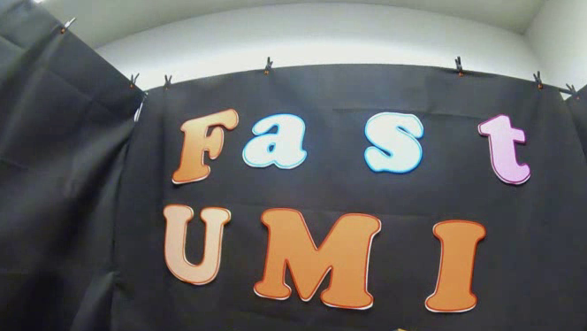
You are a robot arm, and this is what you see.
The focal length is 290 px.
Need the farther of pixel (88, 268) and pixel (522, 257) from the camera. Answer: pixel (88, 268)
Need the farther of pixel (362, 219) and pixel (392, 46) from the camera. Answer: pixel (392, 46)
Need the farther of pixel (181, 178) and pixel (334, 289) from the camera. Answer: pixel (181, 178)
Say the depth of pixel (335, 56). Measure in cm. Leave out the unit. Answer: 117.7
